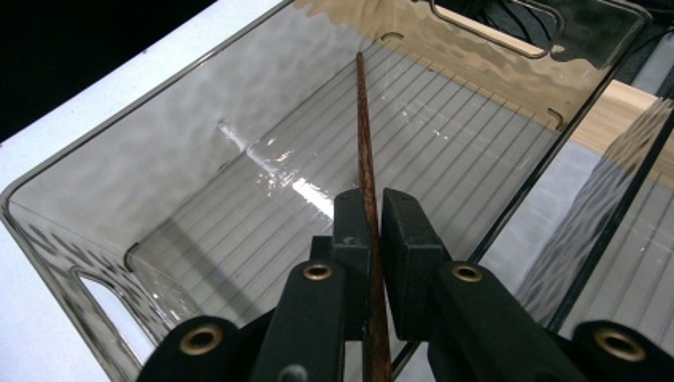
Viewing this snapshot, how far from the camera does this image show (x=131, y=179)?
0.585 feet

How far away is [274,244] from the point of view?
19.8 centimetres

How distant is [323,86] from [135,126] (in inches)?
5.25

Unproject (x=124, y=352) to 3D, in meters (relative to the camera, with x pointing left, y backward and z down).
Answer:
(0.071, -0.115, 0.054)

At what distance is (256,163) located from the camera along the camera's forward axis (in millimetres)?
226

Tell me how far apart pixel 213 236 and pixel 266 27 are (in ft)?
0.400

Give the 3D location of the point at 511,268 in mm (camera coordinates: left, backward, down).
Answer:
(-92, -183, 41)

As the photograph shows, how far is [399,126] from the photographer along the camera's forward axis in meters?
0.231

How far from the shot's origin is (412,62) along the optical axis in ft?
0.850

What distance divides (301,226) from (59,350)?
0.142 metres

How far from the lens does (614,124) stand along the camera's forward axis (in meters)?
0.206

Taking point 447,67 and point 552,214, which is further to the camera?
point 447,67

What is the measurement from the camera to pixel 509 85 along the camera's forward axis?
0.234m

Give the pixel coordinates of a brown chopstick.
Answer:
[364,136]

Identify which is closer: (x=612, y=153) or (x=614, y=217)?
(x=614, y=217)

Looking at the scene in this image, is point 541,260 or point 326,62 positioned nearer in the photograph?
point 541,260

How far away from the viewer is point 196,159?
204 millimetres

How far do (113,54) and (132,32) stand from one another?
0.029m
